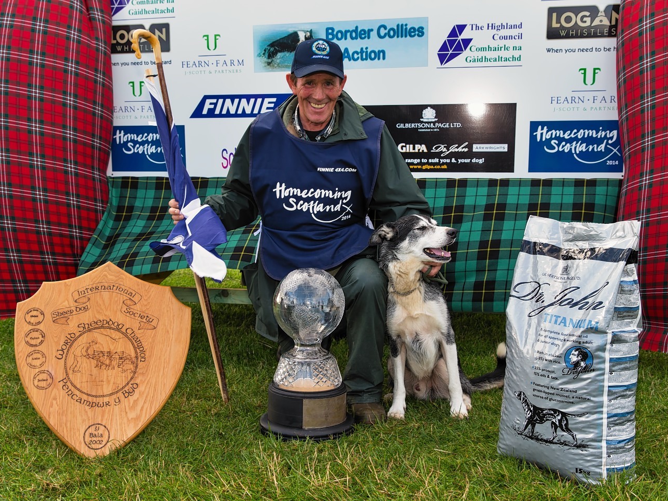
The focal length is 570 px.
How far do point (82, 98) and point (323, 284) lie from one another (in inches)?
92.5

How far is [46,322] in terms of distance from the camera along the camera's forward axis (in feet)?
7.90

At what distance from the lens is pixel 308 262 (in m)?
2.86

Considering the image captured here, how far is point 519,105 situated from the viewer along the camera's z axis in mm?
3586

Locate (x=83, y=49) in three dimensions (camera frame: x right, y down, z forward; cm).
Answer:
(-163, -131, 374)

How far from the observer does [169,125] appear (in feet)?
8.99

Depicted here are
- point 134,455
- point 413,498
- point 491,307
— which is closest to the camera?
point 413,498

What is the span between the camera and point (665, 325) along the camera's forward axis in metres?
3.09

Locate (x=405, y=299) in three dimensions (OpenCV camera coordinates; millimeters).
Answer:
(339, 233, 2689)

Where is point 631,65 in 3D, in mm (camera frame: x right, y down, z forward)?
(1675, -1041, 3185)

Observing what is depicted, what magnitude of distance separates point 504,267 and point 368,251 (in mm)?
1048

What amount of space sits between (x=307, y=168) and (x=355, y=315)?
792mm

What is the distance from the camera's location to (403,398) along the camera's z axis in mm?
2693

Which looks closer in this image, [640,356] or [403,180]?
[403,180]

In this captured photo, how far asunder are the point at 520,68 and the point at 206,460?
114 inches

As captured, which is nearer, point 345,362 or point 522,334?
point 522,334

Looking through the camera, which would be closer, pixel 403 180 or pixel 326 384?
pixel 326 384

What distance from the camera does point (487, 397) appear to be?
9.36 feet

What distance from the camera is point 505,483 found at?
1.99 m

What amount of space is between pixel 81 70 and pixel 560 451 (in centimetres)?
355

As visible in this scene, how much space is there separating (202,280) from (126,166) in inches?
63.8

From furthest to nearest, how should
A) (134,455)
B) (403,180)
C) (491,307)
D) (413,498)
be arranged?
(491,307), (403,180), (134,455), (413,498)

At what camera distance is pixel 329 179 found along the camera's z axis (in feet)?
9.45
